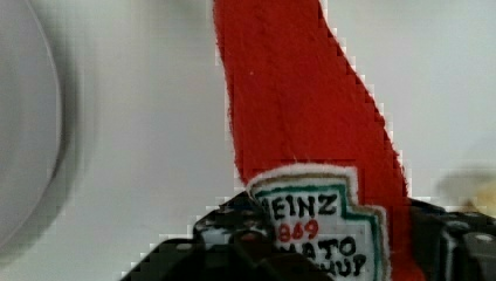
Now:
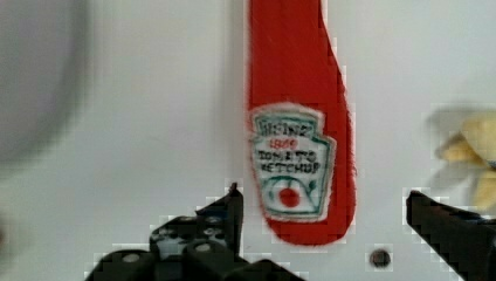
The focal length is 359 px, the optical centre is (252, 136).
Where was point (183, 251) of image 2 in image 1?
on the gripper
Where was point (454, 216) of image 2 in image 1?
on the gripper
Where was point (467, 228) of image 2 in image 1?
on the gripper
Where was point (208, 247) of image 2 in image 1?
on the gripper
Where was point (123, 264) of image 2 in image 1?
on the gripper
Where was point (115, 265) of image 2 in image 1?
on the gripper
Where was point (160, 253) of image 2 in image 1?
on the gripper
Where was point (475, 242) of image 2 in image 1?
on the gripper
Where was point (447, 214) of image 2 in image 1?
on the gripper
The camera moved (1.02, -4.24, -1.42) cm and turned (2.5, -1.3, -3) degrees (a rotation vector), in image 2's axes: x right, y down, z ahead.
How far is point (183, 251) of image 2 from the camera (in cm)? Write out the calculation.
In image 1: it moves with the camera, so can't triangulate
Estimated depth: about 10.6 cm
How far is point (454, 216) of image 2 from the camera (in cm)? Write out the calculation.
In image 1: it moves with the camera, so can't triangulate
Estimated depth: about 13.5 cm
